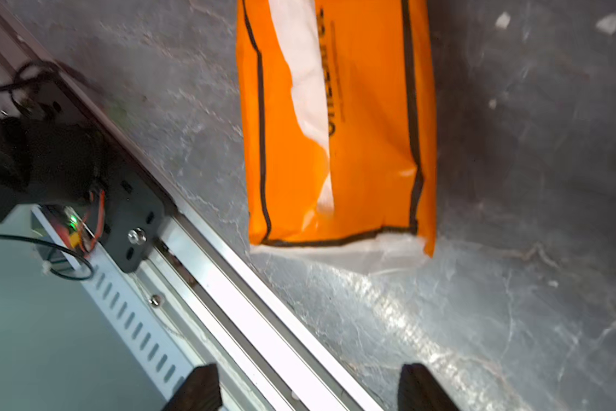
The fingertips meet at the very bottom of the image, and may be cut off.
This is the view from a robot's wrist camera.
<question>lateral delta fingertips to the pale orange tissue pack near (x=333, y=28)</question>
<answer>0.5 inches to the right.</answer>
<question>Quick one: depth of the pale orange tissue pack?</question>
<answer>6.2 inches.</answer>
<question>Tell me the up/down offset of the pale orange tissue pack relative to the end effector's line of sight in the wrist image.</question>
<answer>2.8 inches up.</answer>
